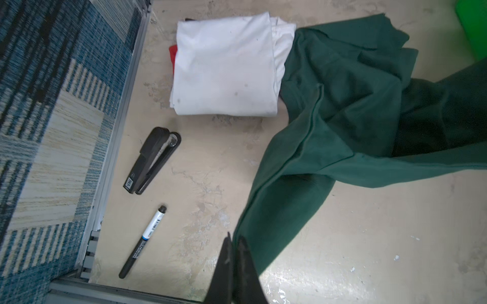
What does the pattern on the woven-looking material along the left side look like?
It has bands of blue and pale, whitish tones with a streaky, woven look.
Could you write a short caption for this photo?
Folded and loose fabric lies on a pale surface alongside a stapler and a marker.
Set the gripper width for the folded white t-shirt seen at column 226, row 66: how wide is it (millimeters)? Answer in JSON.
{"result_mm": 232}
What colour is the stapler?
The stapler is black.
